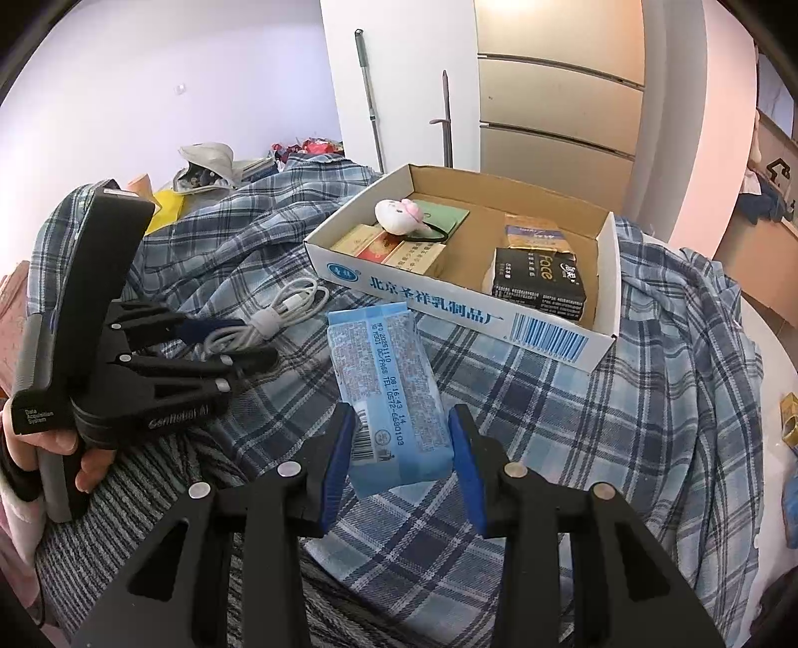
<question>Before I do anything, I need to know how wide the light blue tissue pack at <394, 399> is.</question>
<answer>It measures about 3.4 centimeters.</answer>
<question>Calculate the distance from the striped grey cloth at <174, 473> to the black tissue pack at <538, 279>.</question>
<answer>That's roughly 24.6 centimeters.</answer>
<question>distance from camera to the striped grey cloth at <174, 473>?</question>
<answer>About 12.2 centimeters from the camera.</answer>
